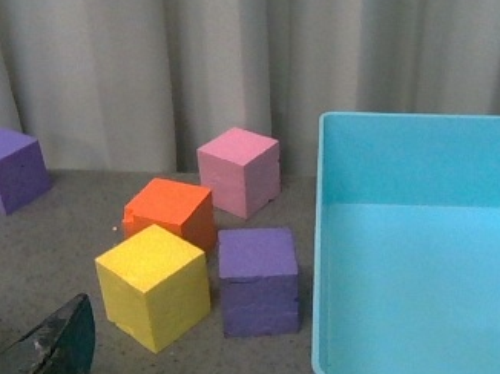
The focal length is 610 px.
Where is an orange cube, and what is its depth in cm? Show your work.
Pixel: (178, 206)
Opposite edges: (128, 204), (213, 219)
Size in the image = sqrt((213 - 128)^2 + (219 - 204)^2) = 86 px
Physical size ≈ 7.5 cm
Distance from the camera = focal length * physical size / size in the image = 610 * 7.5 / 86 = 53.2 cm
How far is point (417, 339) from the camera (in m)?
0.468
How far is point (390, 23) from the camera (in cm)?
65.1
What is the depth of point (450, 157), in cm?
60.3
